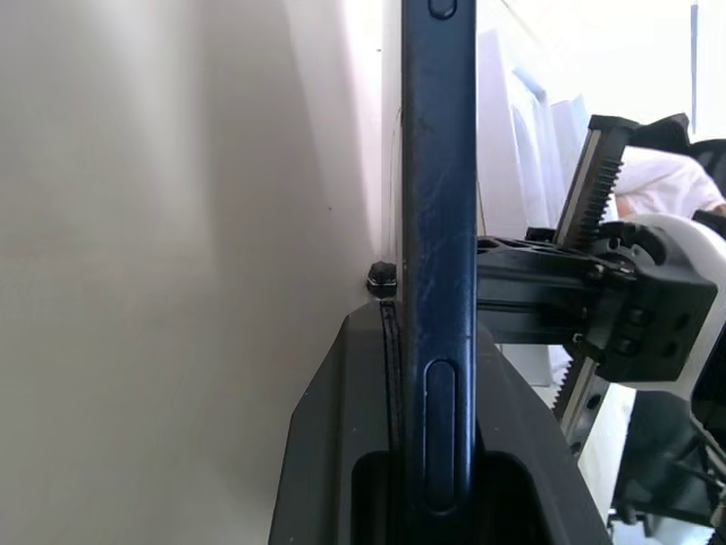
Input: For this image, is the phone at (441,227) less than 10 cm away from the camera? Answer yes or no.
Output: Yes
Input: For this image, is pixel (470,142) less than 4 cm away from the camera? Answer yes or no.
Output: No
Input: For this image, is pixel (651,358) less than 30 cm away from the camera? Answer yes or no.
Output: Yes
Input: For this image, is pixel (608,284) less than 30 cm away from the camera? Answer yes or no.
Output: Yes
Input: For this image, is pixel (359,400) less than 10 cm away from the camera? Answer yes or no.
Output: Yes
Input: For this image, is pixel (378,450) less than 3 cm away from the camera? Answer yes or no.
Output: No
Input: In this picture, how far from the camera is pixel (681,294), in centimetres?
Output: 12.3 cm
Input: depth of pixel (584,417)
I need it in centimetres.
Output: 14.7 cm
